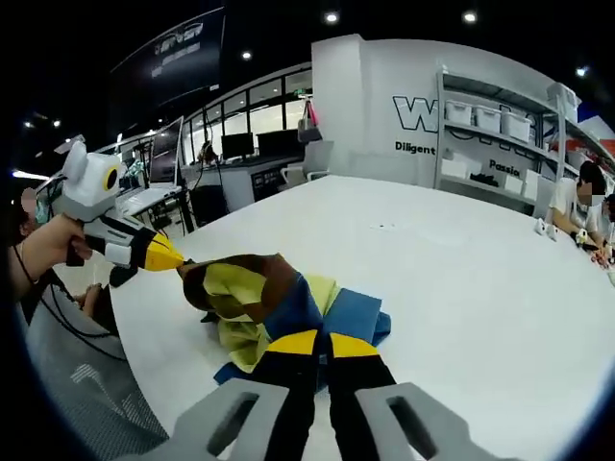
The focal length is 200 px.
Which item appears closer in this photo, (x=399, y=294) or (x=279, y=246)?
(x=399, y=294)

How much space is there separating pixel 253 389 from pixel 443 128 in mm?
2166

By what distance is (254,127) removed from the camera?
144.96 inches

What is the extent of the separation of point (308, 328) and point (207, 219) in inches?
107.15

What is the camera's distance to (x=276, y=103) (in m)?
3.210

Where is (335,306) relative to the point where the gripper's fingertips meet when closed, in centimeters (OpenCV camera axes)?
(0.4, 0.9, 6.2)

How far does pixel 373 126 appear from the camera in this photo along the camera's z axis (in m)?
2.294

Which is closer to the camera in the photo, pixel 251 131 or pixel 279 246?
pixel 279 246

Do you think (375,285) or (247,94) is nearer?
(375,285)

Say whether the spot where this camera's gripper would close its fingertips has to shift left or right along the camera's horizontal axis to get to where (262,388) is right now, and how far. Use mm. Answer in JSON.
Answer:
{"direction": "left", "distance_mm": 31}

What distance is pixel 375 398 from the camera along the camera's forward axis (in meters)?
0.050

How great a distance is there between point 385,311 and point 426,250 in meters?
0.213

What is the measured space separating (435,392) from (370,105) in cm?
288.4

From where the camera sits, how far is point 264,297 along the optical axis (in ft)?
0.430

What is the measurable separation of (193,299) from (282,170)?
234.3 centimetres

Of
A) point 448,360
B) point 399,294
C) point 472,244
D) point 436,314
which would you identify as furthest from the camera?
point 472,244

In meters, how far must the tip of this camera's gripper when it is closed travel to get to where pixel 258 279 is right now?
0.064

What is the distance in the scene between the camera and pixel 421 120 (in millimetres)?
2002

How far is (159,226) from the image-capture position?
8.826 ft

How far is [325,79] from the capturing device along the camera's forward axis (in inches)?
81.26

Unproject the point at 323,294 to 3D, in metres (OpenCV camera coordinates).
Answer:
(0.004, 0.059, 0.219)

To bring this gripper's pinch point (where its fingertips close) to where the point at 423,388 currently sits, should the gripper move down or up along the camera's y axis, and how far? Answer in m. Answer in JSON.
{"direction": "down", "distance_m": 0.107}

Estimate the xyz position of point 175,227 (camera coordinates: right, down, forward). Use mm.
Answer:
(-2336, -219, 2671)

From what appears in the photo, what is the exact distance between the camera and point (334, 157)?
8.382 feet

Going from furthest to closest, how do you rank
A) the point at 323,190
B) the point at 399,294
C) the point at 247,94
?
the point at 247,94 > the point at 323,190 > the point at 399,294

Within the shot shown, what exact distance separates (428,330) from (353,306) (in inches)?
5.24

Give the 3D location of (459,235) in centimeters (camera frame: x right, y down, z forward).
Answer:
(38.2, -1.3, 45.9)
